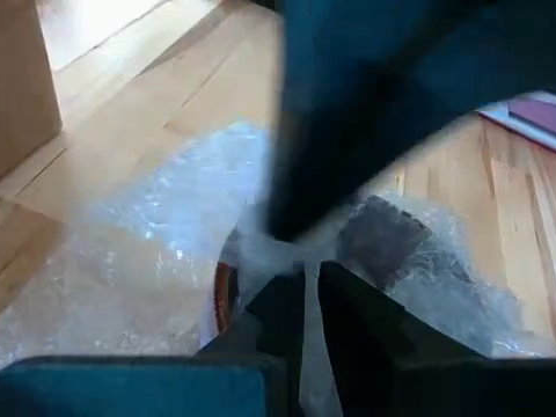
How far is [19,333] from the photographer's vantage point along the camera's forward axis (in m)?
0.17

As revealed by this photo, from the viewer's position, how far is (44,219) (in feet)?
0.67

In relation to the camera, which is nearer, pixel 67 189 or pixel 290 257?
pixel 290 257

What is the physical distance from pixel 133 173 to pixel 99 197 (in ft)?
0.09

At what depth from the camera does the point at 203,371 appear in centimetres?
3.4

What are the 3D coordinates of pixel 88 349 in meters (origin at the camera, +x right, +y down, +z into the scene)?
(-0.088, 0.066, 0.173)

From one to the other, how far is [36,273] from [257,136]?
0.17 metres

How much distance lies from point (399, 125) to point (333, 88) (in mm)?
19

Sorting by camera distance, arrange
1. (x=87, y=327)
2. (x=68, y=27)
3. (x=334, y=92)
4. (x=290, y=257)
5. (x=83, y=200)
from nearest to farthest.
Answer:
(x=334, y=92) → (x=290, y=257) → (x=87, y=327) → (x=83, y=200) → (x=68, y=27)

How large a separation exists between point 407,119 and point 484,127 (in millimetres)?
377

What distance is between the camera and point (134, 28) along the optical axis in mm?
328

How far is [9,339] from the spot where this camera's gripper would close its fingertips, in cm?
14.8

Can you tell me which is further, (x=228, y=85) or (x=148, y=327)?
(x=228, y=85)

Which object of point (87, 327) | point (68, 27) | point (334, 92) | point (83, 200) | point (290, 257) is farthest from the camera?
point (68, 27)

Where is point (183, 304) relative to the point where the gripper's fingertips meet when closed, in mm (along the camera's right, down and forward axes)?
(-60, 30, 88)

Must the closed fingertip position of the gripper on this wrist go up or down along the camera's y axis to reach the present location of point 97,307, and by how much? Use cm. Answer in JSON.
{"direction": "down", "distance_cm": 2.9}

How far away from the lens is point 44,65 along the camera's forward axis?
21.2 cm

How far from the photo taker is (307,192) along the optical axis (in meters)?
0.10

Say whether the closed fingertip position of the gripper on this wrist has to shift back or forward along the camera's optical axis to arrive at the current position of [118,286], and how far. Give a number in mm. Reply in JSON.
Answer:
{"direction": "forward", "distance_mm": 84}

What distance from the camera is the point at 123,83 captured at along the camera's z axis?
0.28m

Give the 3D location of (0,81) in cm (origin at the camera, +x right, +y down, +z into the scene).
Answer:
(-14.1, -6.4, 18.9)

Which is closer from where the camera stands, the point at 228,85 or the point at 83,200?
the point at 83,200

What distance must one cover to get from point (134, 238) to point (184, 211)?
3.4 centimetres

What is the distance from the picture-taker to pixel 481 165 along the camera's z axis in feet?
1.15

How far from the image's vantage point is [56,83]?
0.865 feet

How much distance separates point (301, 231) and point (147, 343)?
11.7 centimetres

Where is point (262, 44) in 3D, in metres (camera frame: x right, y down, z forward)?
(-0.015, -0.162, 0.372)
